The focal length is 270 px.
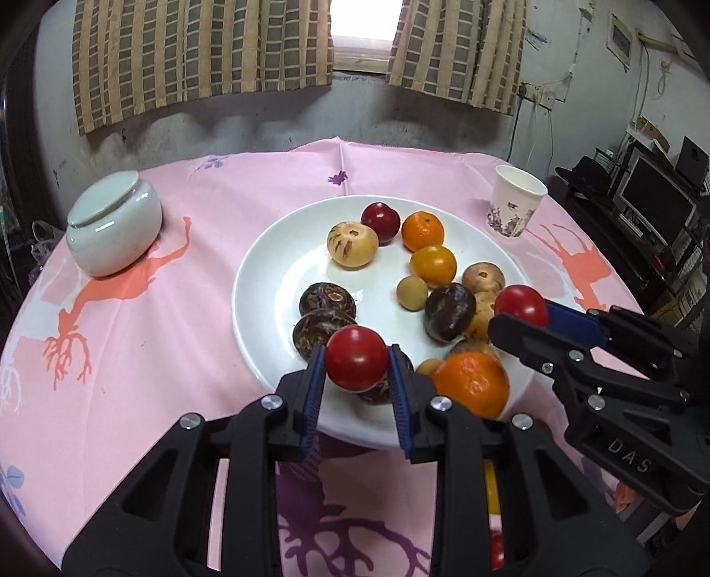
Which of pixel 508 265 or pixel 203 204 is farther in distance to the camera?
pixel 203 204

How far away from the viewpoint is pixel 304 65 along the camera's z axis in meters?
0.561

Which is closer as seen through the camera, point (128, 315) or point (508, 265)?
point (128, 315)

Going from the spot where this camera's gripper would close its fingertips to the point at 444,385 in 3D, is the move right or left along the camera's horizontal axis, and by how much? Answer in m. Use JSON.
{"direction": "right", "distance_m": 0.046}

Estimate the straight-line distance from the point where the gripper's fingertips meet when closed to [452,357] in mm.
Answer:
54

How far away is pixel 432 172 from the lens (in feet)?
1.340

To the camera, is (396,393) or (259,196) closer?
(396,393)

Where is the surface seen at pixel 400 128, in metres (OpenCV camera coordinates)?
(0.157, -0.534, 0.833)

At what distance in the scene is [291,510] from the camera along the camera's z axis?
0.111 m

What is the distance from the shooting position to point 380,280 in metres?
0.247

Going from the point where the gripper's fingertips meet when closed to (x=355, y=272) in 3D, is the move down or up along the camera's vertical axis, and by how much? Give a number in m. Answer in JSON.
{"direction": "up", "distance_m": 0.043}

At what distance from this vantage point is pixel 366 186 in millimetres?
351

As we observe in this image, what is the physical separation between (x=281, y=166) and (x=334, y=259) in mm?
226

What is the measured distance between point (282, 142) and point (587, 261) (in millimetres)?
890

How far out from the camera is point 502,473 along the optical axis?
5.6 centimetres

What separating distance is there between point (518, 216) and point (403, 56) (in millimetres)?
617

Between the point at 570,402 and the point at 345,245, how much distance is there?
19.9cm

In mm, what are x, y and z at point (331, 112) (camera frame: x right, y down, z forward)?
(-76, -547, 762)

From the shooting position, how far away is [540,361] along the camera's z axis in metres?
0.090

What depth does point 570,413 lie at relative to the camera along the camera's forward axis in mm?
63

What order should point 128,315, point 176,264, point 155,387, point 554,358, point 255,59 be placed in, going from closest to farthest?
point 554,358, point 155,387, point 128,315, point 176,264, point 255,59

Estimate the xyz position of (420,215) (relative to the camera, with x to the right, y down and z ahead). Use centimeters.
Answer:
(6.5, -6.6, 26.2)

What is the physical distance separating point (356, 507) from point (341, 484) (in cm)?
1.8

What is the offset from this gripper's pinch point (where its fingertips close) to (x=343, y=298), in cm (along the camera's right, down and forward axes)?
(-0.8, -2.2, 7.0)

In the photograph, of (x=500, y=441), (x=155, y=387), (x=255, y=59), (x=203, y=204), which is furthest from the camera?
(x=255, y=59)

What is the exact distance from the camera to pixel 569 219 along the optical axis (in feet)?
1.219

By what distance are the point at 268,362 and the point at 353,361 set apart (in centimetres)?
8.0
